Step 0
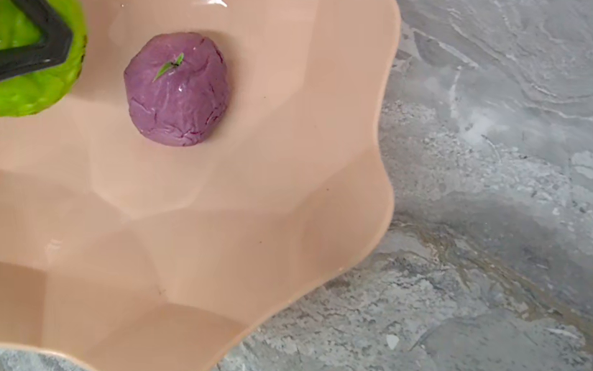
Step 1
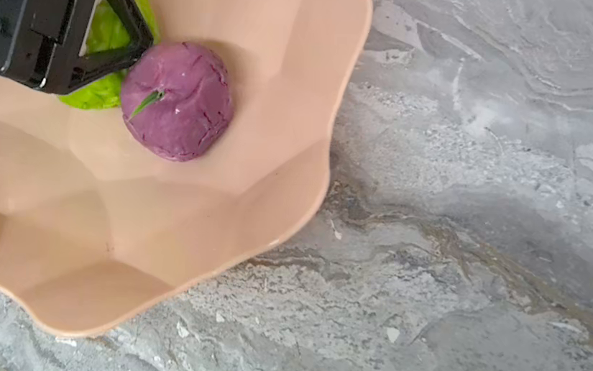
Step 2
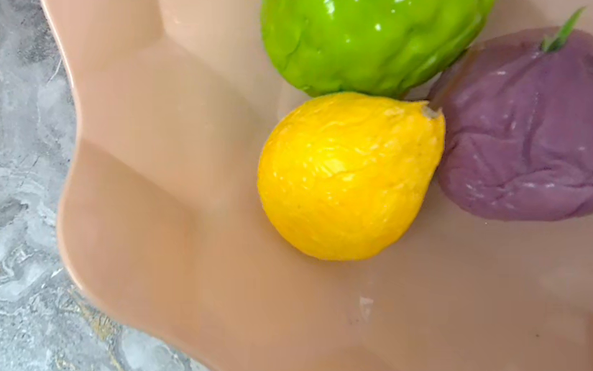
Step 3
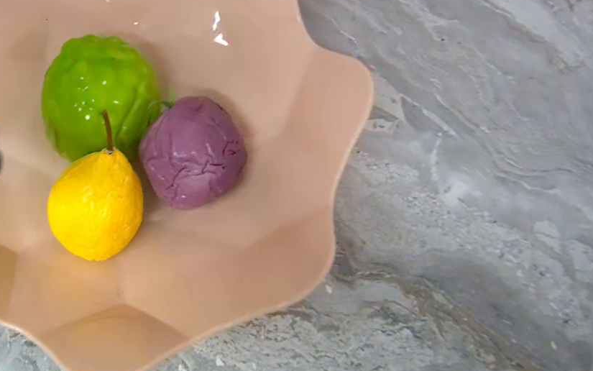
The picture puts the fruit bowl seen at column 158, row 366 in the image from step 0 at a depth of 17.8 cm.
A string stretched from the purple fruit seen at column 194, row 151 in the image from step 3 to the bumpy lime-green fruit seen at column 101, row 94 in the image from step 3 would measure 5.6 cm.
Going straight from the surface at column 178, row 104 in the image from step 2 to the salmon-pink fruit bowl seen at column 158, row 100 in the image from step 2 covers 0.9 cm.
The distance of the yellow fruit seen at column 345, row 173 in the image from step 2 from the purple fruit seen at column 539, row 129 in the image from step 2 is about 5.4 cm.
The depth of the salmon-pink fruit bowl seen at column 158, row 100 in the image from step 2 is 17.1 cm.
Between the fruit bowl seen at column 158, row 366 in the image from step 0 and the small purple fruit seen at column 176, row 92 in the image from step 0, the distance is 11.6 cm.
